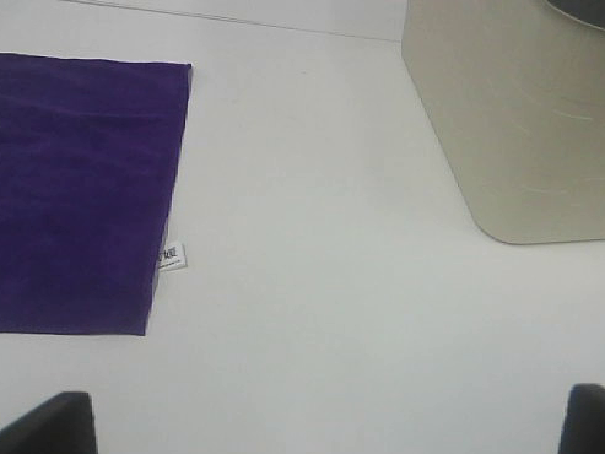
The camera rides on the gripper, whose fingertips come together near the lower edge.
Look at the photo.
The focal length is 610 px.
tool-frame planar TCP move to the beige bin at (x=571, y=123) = right by 0.16 m, up by 0.02 m
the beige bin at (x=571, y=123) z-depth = 0.39 m
